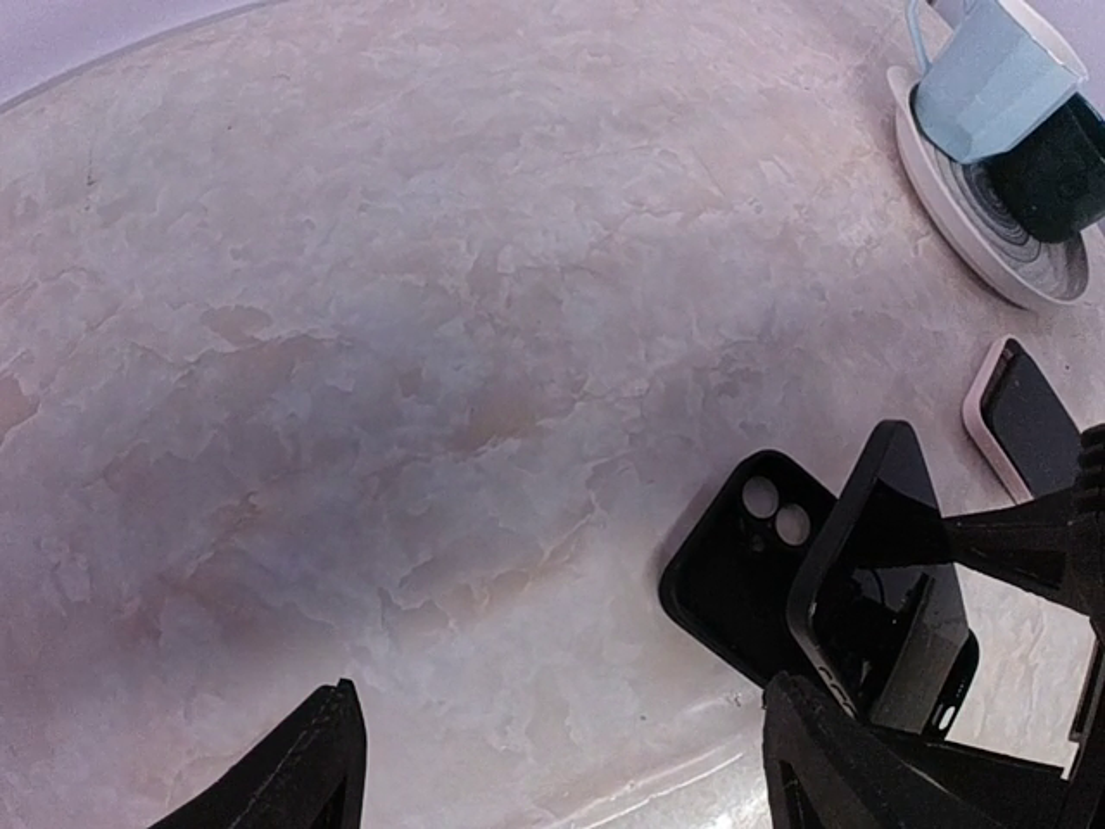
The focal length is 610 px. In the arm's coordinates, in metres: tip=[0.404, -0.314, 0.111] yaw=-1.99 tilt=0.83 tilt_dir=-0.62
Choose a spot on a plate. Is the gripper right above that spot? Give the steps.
Plate: pixel (967, 216)
Spot straight below the gripper: (497, 675)
Offset right in the picture: about 0.281 m
Offset up in the picture: about 0.229 m
Picture right, in the arm's axes = (cos(yaw), sin(yaw)) = (cos(-1.99), sin(-1.99)) = (-0.407, -0.913)
Picture up, in the arm's axes = (-sin(yaw), cos(yaw)) = (0.913, -0.407)
Move = offset right * picture right + offset up * picture up = 0.281 * (-0.407, -0.913) + 0.229 * (0.913, -0.407) = (0.095, -0.350) m
New position = tip + move = (0.404, -0.314) + (0.095, -0.350) = (0.499, -0.664) m
Length of the move = sqrt(0.095^2 + (-0.350)^2) = 0.363 m
Lined up (within 0.02 m)? 0.363 >= 0.02, so no
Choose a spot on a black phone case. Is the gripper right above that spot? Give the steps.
Black phone case: pixel (746, 579)
Spot straight below the gripper: (497, 675)
Offset right in the picture: about 0.090 m
Offset up in the picture: about 0.030 m
Picture right, in the arm's axes = (cos(yaw), sin(yaw)) = (cos(-1.99), sin(-1.99)) = (-0.407, -0.913)
Picture up, in the arm's axes = (-sin(yaw), cos(yaw)) = (0.913, -0.407)
Move = offset right * picture right + offset up * picture up = 0.090 * (-0.407, -0.913) + 0.030 * (0.913, -0.407) = (-0.009, -0.094) m
New position = tip + move = (0.404, -0.314) + (-0.009, -0.094) = (0.395, -0.408) m
Length of the move = sqrt((-0.009)^2 + (-0.094)^2) = 0.094 m
Lined up (within 0.02 m)? 0.094 >= 0.02, so no
